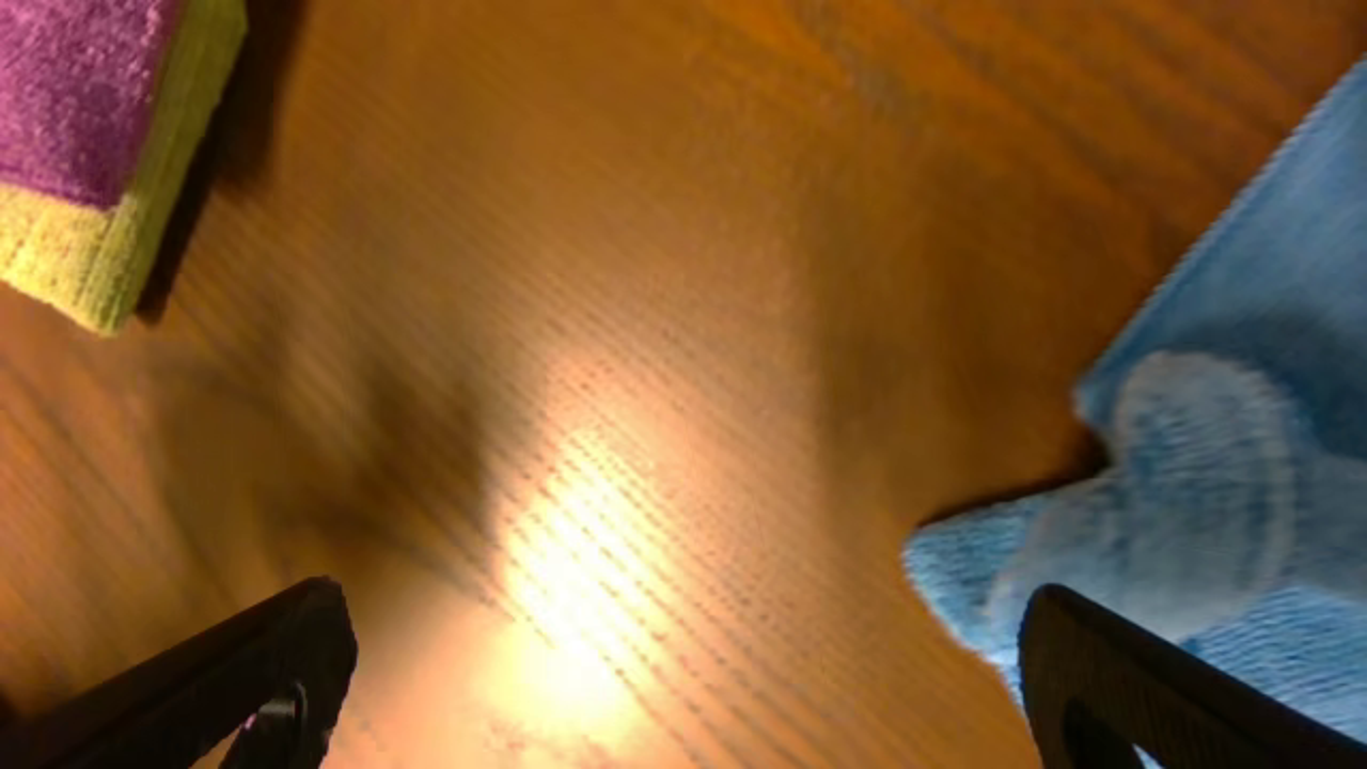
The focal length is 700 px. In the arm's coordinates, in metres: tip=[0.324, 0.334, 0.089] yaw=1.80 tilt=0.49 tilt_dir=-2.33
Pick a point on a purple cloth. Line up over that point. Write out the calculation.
Purple cloth: at (82, 45)
Going straight down, the gripper lands at: (781, 499)
Gap right in the picture ~ -0.189 m
Gap up in the picture ~ 0.125 m
Picture right, in the arm's axes = (cos(yaw), sin(yaw)) = (cos(1.80), sin(1.80)) = (-0.227, 0.974)
Picture up, in the arm's axes = (-sin(yaw), cos(yaw)) = (-0.974, -0.227)
Move = gap right * picture right + gap up * picture up = -0.189 * (-0.227, 0.974) + 0.125 * (-0.974, -0.227) = (-0.079, -0.212) m
Goal = tip + move = (0.324, 0.334) + (-0.079, -0.212) = (0.245, 0.122) m
Distance to move = sqrt((-0.079)**2 + (-0.212)**2) = 0.226 m
Lined up already (within 0.02 m)? 0.226 >= 0.02, so no
